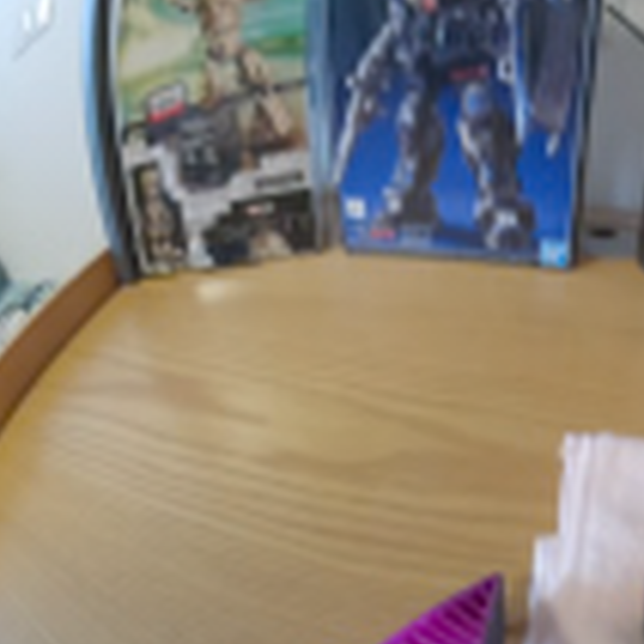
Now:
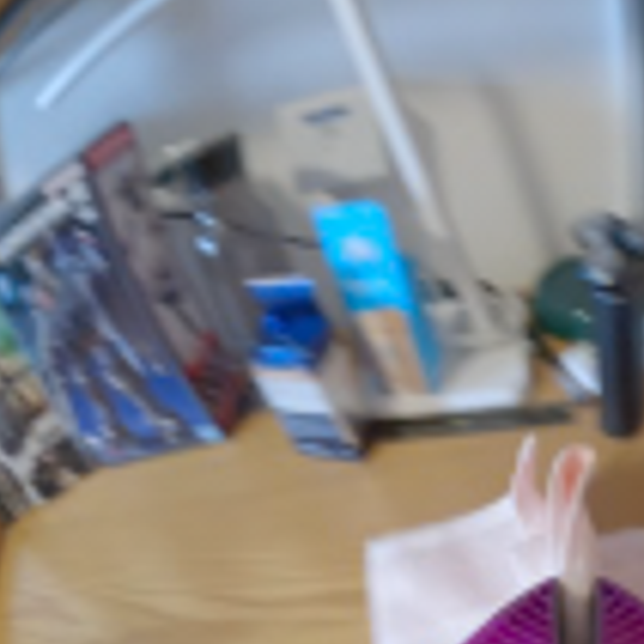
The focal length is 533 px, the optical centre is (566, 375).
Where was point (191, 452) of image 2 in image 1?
[507, 267]
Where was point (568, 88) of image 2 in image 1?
out of view
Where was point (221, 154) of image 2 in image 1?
out of view
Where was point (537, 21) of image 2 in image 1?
out of view
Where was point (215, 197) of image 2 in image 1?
out of view
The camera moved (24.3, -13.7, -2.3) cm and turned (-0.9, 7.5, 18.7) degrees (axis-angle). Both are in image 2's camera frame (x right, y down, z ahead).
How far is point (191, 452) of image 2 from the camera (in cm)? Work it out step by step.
Match in image 1: (507, 267)
Lens distortion: too large to triangulate
Estimated depth ~ 41.7 cm
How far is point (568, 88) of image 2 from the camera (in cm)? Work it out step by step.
Match in image 1: out of view, so can't triangulate
Estimated depth ~ 47.0 cm
